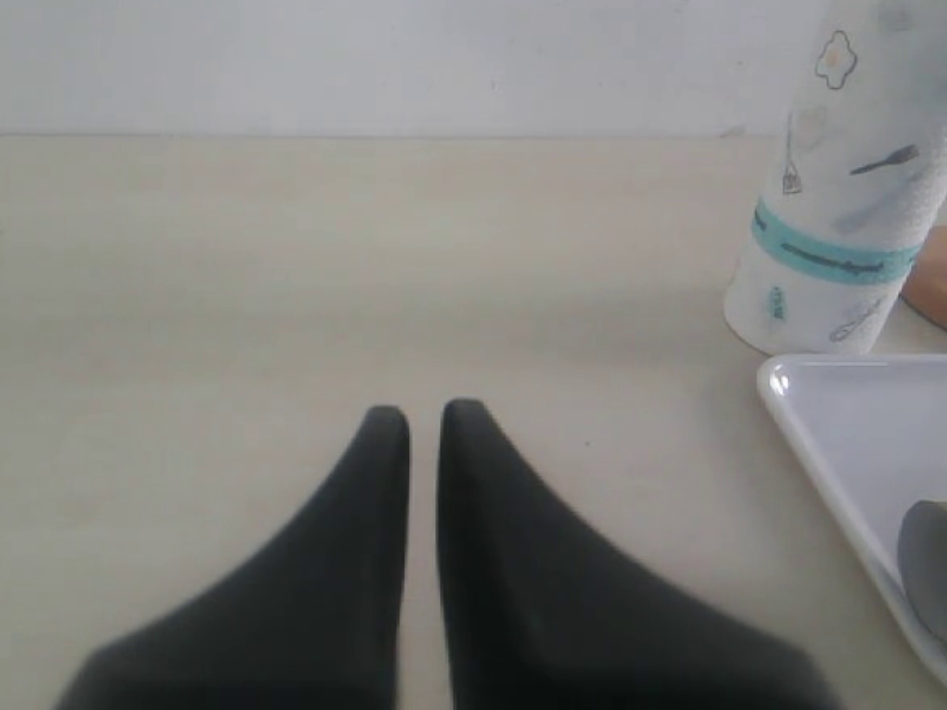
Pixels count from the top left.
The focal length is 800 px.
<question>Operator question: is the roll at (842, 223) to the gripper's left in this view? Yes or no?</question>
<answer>No.</answer>
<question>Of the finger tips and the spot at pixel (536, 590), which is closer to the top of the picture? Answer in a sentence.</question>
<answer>The finger tips are closer to the top edge than the spot at pixel (536, 590).</answer>
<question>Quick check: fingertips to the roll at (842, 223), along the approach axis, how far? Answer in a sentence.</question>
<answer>The gripper's remaining advance to be level with the roll at (842, 223) is 0.270 metres.</answer>
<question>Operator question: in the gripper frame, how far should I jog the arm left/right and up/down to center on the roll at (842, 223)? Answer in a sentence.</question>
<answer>Aligning the claw with the roll at (842, 223) in the gripper's frame takes 0.198 metres right and 0.036 metres down.</answer>
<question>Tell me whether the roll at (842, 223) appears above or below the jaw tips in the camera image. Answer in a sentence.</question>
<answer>In the camera image, the roll at (842, 223) is above the jaw tips.</answer>
